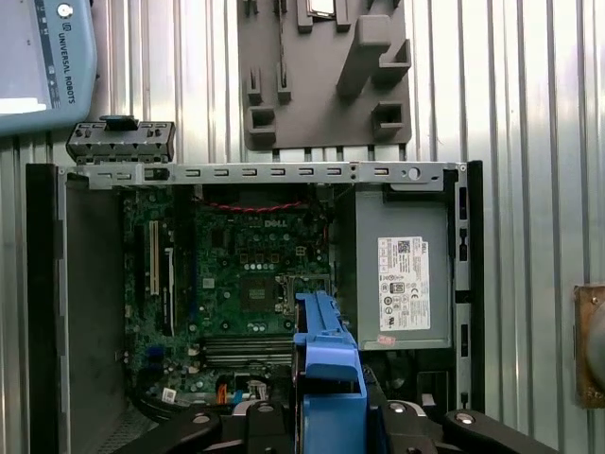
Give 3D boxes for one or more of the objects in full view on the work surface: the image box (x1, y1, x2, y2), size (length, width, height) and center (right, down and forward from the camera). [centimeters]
- black plastic part: [337, 15, 390, 98], [3.2, 2.9, 14.5], [5.8, -16.8, 39.6] cm
- black plastic part: [276, 62, 292, 104], [4.0, 1.6, 3.1], [-2.2, -17.1, 45.0] cm
- black plastic part: [247, 106, 276, 147], [3.5, 3.1, 4.5], [-4.7, -11.6, 44.1] cm
- black plastic part: [246, 66, 262, 106], [4.4, 1.7, 3.1], [-5.7, -16.8, 44.9] cm
- black plastic part: [372, 101, 404, 141], [3.6, 3.0, 4.4], [9.8, -12.3, 44.7] cm

